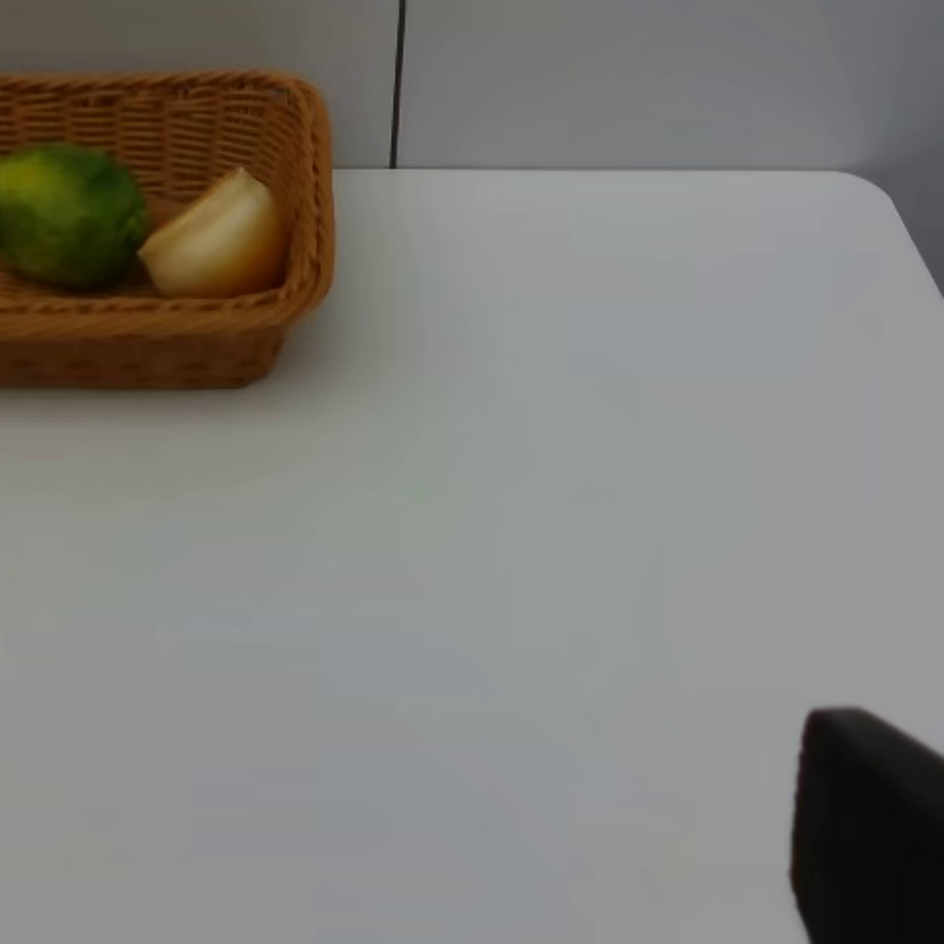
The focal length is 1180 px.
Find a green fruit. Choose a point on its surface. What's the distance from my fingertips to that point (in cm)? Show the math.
Where the fingertips would meet: pixel (360, 785), depth ~ 12.0 cm
Green fruit: pixel (61, 211), depth ~ 53.4 cm
Forward = object depth - fingertip depth = 53.4 - 12.0 = 41.4 cm
Right of the fingertips ~ -11.8 cm
Down from the fingertips ~ -15.2 cm
Total distance = sqrt(forward**2 + right**2 + down**2) = sqrt(41.4**2 + (-11.8)**2 + (-15.2)**2) = 45.7 cm
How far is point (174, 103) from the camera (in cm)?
61.6
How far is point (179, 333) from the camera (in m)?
0.484
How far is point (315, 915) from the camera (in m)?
0.375
